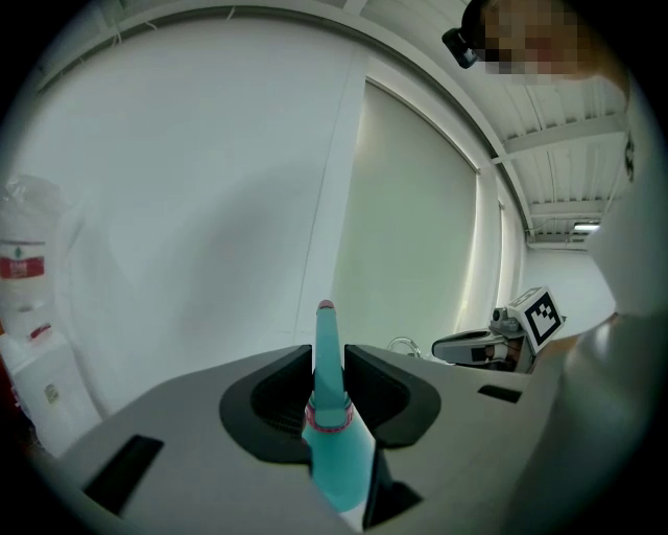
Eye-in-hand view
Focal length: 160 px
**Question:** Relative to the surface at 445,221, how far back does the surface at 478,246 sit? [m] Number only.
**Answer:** 0.277

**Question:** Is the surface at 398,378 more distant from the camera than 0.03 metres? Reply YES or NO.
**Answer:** YES

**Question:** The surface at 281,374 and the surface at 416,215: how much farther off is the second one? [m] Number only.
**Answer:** 0.783

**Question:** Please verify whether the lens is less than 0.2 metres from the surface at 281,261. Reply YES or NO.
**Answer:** NO

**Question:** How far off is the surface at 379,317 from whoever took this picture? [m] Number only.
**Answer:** 0.788

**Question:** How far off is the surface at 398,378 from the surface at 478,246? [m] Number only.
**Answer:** 1.932

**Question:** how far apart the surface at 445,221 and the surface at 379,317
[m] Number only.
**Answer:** 0.875

